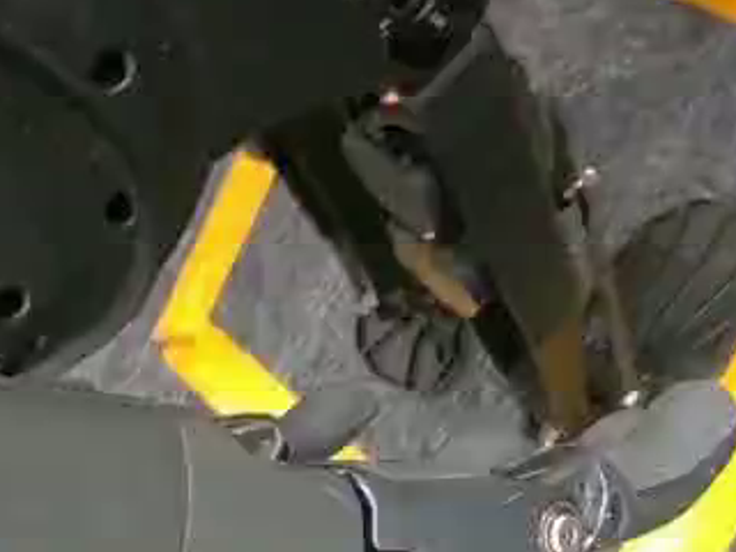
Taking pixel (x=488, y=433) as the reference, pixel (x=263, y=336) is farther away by 201 millimetres.
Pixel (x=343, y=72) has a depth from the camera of 325 millimetres.
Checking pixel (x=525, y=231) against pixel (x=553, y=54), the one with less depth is pixel (x=525, y=231).
